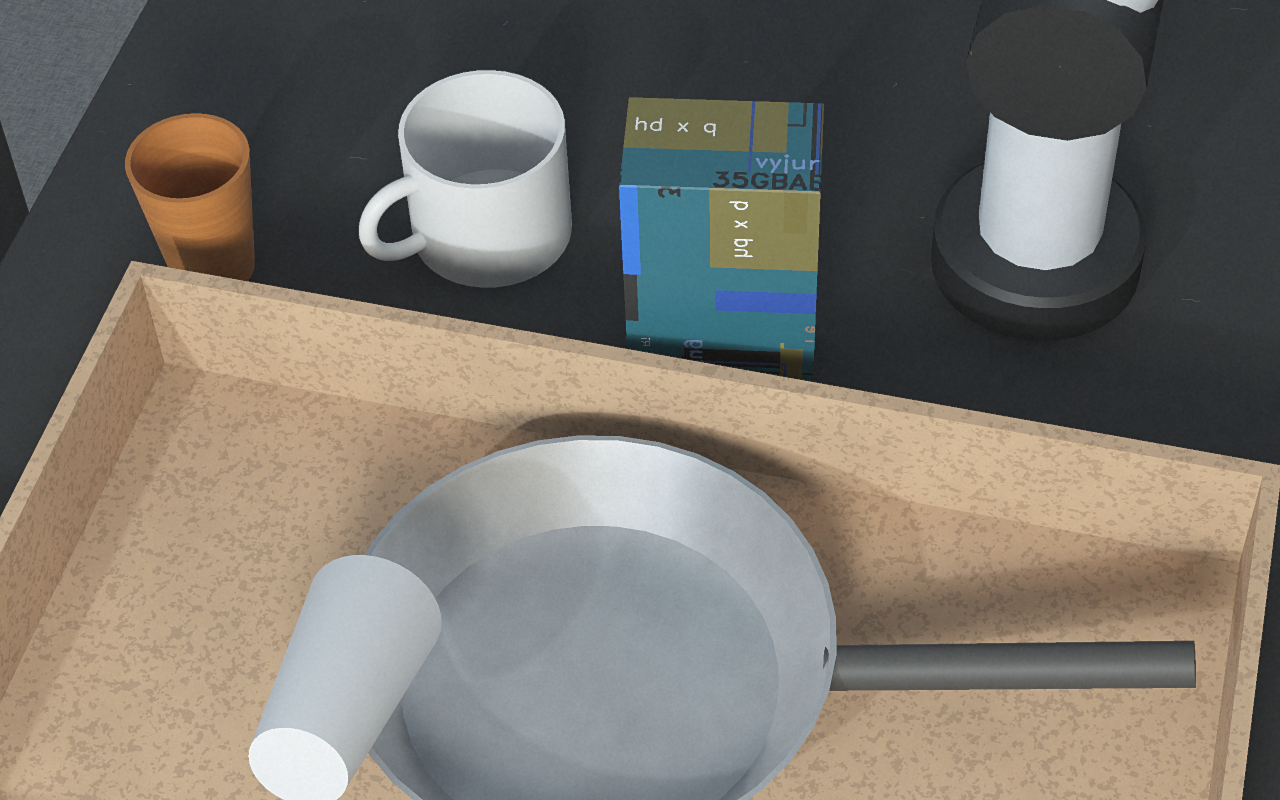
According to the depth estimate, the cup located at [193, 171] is 1.40 m from the camera.
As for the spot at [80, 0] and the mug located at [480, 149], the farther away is the spot at [80, 0].
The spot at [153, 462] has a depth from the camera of 1.34 m.
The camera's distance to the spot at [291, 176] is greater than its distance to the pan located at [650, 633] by 0.22 m.
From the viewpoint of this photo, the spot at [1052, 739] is 1.21 m away.
